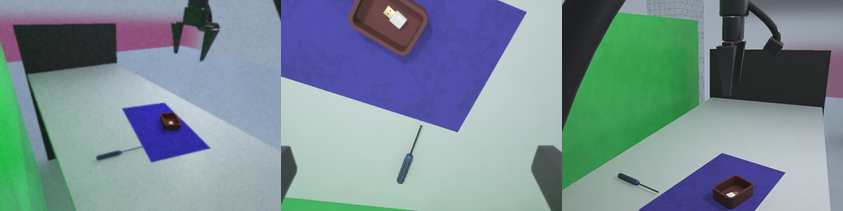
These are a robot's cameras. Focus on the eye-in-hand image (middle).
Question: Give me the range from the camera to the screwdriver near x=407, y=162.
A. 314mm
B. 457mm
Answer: B. 457mm

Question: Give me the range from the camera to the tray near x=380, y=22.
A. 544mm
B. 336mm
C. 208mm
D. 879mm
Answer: B. 336mm

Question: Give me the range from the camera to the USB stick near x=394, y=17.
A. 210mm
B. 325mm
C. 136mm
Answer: B. 325mm

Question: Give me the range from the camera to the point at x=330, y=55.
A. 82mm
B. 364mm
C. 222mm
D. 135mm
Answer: B. 364mm

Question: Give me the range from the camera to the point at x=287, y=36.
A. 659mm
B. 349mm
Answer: B. 349mm

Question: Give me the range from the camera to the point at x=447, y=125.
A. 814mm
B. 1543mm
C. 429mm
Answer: C. 429mm

